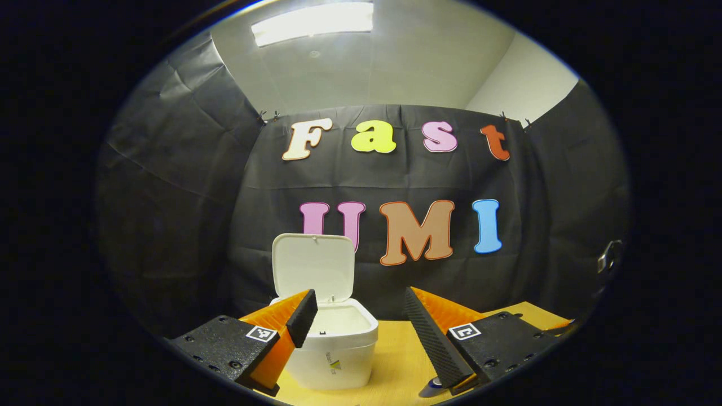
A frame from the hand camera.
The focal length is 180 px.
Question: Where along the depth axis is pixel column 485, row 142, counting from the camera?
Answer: ~0.741 metres

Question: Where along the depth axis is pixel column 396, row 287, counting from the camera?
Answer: ~0.689 metres

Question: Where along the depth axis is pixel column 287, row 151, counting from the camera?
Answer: ~0.905 metres

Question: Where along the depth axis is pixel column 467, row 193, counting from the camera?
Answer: ~0.714 metres

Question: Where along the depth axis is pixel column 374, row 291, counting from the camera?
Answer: ~0.694 metres

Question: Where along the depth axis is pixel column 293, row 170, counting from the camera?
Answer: ~0.868 metres

